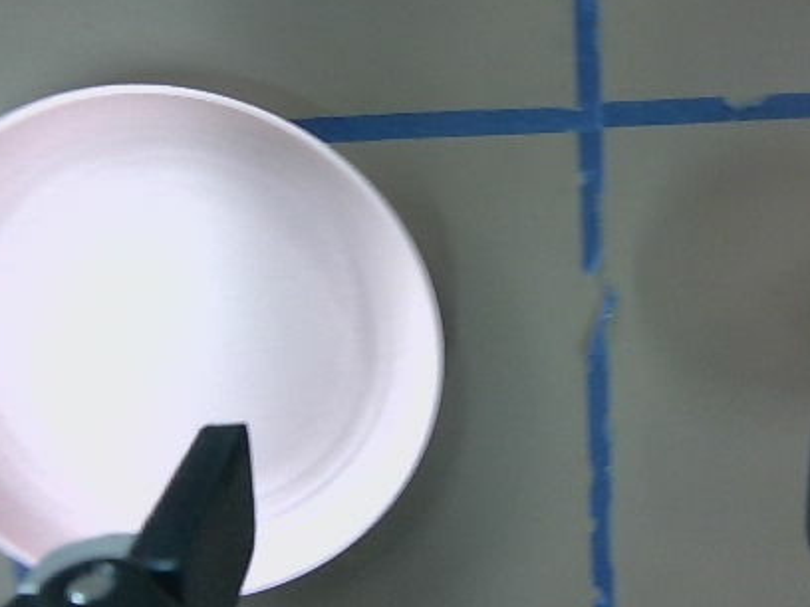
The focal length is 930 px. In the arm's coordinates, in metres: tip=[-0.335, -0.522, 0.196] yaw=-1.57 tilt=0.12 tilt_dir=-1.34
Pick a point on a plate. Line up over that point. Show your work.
Plate: at (134, 266)
Where the gripper would land: (439, 230)
Gap right in the picture: about -0.115 m
Gap up in the picture: about -0.009 m
Picture right, in the arm's axes = (cos(yaw), sin(yaw)) = (cos(-1.57), sin(-1.57)) = (0.001, -1.000)
Picture up, in the arm's axes = (-sin(yaw), cos(yaw)) = (1.000, 0.001)
Move = gap right * picture right + gap up * picture up = -0.115 * (0.001, -1.000) + (-0.009) * (1.000, 0.001) = (-0.009, 0.115) m
Goal = tip + move = (-0.335, -0.522) + (-0.009, 0.115) = (-0.344, -0.407) m
Length of the move = sqrt((-0.009)^2 + 0.115^2) = 0.115 m
Lined up to begin with (within 0.02 m)? 0.115 >= 0.02, so no
